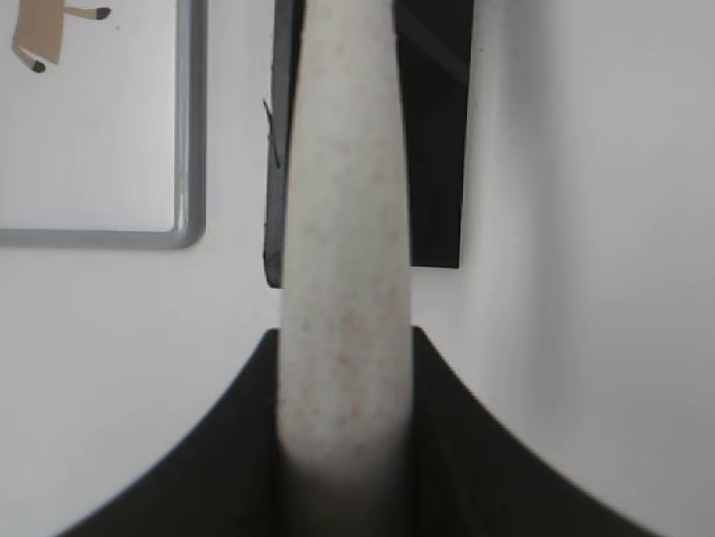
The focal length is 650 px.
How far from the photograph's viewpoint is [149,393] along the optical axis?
0.30 metres

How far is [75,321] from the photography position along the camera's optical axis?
30.2 centimetres

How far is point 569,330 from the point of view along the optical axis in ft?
0.88

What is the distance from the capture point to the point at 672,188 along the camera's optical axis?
256mm

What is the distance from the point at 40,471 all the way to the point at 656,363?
0.919ft

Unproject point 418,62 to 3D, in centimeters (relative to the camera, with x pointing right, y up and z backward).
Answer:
(2.1, 7.1, -22.2)

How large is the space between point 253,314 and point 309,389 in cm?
20.6

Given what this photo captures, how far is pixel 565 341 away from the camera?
0.27 m

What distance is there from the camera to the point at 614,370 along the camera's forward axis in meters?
0.27

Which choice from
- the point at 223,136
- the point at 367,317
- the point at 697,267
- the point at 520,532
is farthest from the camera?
the point at 223,136

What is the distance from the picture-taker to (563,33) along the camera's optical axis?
0.845 feet

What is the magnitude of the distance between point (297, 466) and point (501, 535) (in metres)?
0.03

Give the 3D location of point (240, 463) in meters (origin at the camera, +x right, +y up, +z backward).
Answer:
(-0.014, -0.023, -0.077)

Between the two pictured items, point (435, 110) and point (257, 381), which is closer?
point (257, 381)

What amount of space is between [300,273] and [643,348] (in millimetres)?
217

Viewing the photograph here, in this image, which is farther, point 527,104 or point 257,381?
point 527,104

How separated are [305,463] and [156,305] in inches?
8.89

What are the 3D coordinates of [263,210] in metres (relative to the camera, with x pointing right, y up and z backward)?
(-0.042, 0.026, -0.284)

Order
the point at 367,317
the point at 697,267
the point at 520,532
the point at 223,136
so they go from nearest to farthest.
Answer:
1. the point at 520,532
2. the point at 367,317
3. the point at 697,267
4. the point at 223,136

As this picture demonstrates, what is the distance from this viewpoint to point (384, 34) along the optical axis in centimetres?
9.0

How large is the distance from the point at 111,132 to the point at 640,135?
223 mm

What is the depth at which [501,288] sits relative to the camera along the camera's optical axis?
0.27 m

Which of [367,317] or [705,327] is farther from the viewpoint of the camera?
[705,327]
